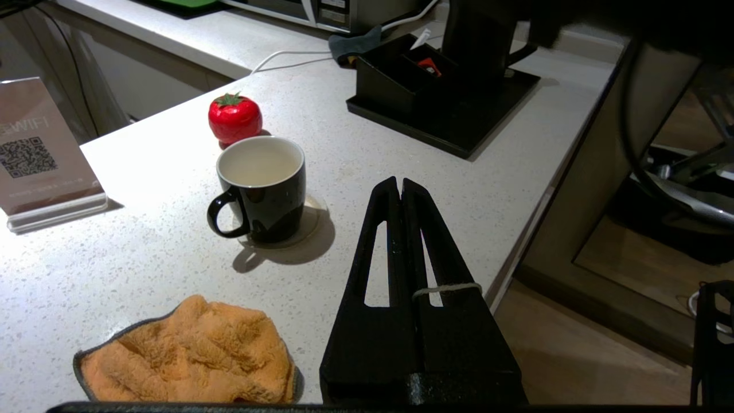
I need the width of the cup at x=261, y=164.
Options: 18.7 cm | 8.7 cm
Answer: 8.7 cm
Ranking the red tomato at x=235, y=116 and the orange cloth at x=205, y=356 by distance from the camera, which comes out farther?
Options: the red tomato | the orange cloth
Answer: the red tomato
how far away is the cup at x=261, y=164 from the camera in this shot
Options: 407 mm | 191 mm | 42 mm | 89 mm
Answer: 407 mm
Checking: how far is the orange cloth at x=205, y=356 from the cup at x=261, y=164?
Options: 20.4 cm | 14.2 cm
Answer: 20.4 cm
